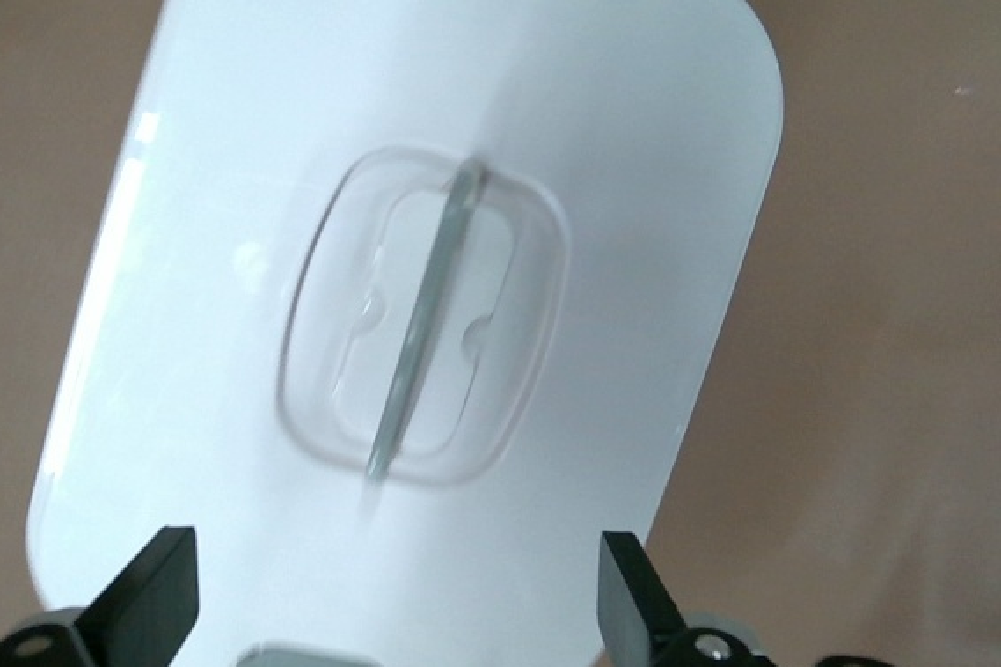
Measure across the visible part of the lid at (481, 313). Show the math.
Physical size ≈ 24.0 cm
Endpoints: (106, 202), (702, 378)
Size in the image = √((702 - 106)² + (378 - 202)²) = 621 px
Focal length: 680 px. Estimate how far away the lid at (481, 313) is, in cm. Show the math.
Depth = focal length × physical size / size in the image = 680 × 24.0 / 621 = 26.3 cm
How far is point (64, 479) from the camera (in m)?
0.249
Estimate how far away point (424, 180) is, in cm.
25.6
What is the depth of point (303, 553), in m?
0.267
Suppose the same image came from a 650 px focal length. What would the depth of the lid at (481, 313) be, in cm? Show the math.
Depth = focal length × physical size / size in the image = 650 × 24.0 / 621 = 25.1 cm
